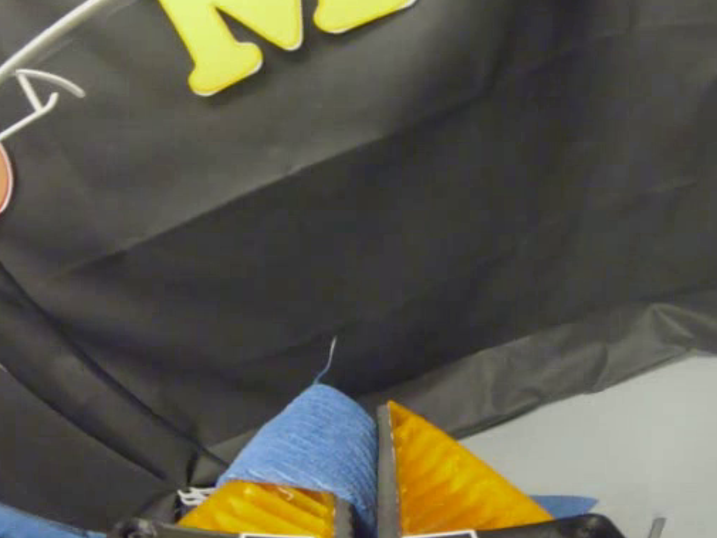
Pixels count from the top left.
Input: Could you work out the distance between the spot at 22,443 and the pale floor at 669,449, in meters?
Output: 1.536 m
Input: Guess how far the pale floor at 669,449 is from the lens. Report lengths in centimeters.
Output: 88.1 cm
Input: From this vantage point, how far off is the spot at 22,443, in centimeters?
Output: 73.1 cm
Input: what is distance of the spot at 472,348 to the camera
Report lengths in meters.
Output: 1.072 m
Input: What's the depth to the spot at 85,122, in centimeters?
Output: 57.1 cm
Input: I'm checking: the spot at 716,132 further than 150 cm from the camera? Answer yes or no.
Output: no
